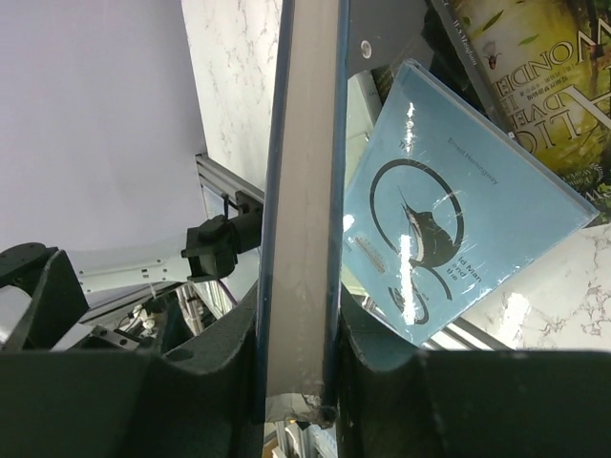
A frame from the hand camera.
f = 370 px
Depth of the spot at (396, 129) from the viewer?
Answer: 27.5 cm.
From the camera, how far is the spot at (239, 161)?
Answer: 68.0 cm.
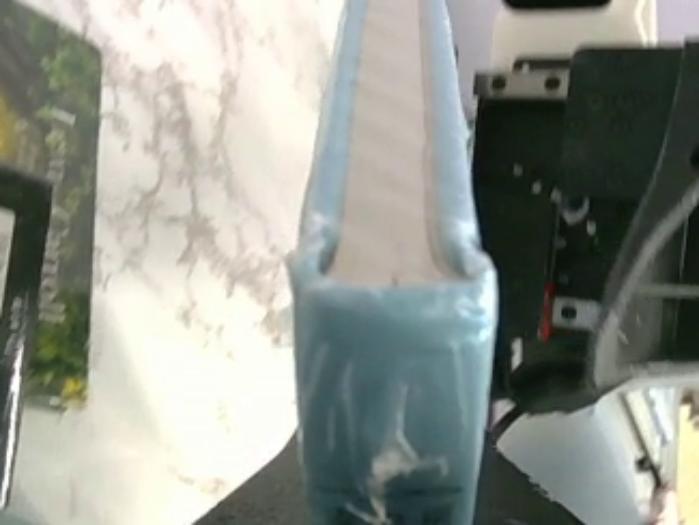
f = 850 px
Depth of the spot at (194, 412) from the viewer?
Answer: 37.6 cm.
From the camera, how far is the spot at (48, 431)?
Answer: 31.2 cm.
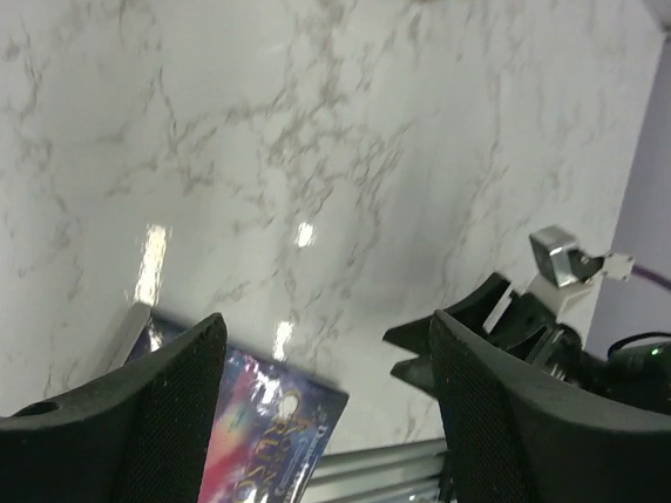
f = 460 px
Depth of the spot at (564, 415) from the viewer?
Answer: 6.6 cm.
From the camera, how far is the spot at (228, 244)?
Answer: 35.8 cm.
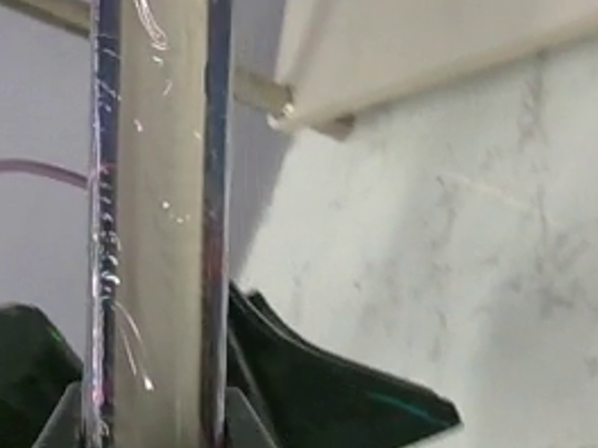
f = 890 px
Depth of the spot at (146, 336) from the viewer?
Answer: 11.0 cm.
From the camera, how far is the spot at (297, 105)?
Answer: 71.8 cm.
